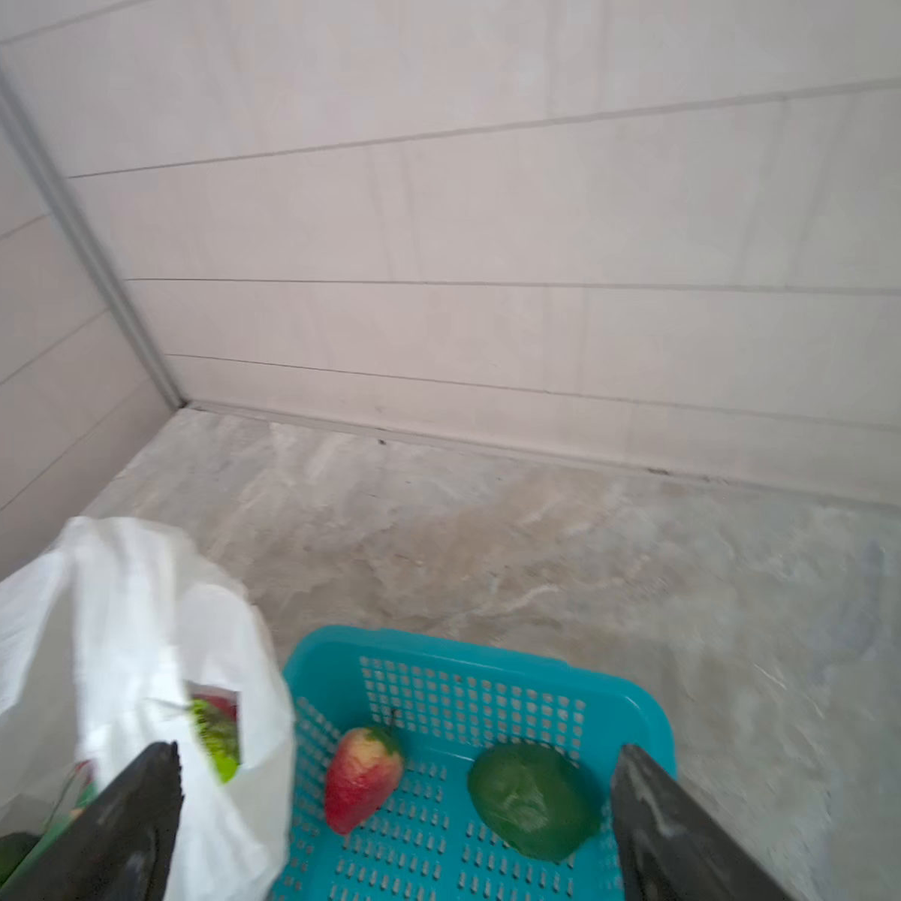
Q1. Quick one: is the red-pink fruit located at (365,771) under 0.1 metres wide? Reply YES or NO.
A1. YES

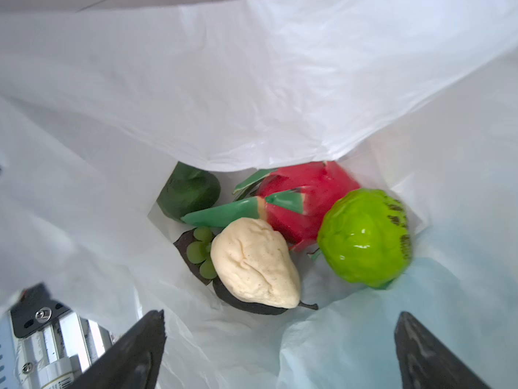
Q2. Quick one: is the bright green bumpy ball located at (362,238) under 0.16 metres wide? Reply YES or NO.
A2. YES

